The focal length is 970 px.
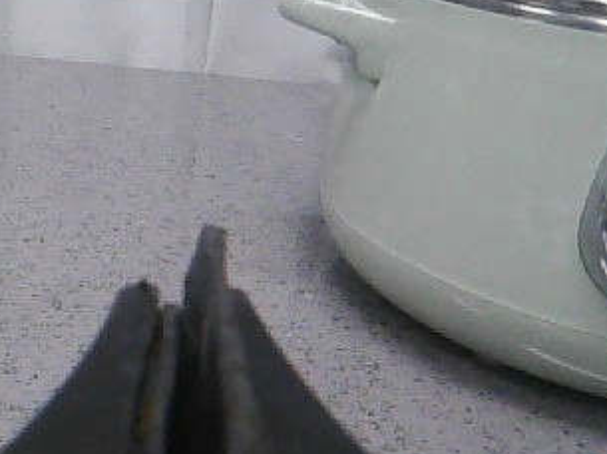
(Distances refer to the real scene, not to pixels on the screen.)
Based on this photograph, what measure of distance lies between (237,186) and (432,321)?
0.634 feet

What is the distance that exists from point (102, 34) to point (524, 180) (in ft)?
1.659

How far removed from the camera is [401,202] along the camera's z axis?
1.184ft

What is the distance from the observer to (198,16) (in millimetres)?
760

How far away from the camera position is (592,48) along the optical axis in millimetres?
310

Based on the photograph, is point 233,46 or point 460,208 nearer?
point 460,208

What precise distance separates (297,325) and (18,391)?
11.5cm

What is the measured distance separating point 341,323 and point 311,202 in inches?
5.59

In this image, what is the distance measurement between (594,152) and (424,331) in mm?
112

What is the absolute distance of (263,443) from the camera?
3.33 inches

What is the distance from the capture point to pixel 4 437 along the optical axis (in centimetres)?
28.8

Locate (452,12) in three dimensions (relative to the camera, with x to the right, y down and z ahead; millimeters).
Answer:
(51, -73, 337)

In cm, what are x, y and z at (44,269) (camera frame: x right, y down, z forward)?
(-10.6, 1.8, 39.7)

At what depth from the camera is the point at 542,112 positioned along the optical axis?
0.320 m

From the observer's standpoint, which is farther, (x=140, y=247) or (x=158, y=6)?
(x=158, y=6)

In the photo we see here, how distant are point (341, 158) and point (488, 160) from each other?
0.081 meters

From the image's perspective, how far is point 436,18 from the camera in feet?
1.123

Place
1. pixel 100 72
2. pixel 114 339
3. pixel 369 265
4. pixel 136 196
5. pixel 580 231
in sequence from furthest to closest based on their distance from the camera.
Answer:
pixel 100 72 → pixel 136 196 → pixel 369 265 → pixel 580 231 → pixel 114 339

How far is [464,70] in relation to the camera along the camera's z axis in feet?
1.097

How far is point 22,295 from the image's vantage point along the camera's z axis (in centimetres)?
37.4

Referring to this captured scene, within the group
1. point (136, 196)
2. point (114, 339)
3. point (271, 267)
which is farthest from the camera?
point (136, 196)

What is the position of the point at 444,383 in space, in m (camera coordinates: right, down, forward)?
(0.049, 0.054, 0.360)

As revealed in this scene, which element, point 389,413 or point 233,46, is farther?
point 233,46
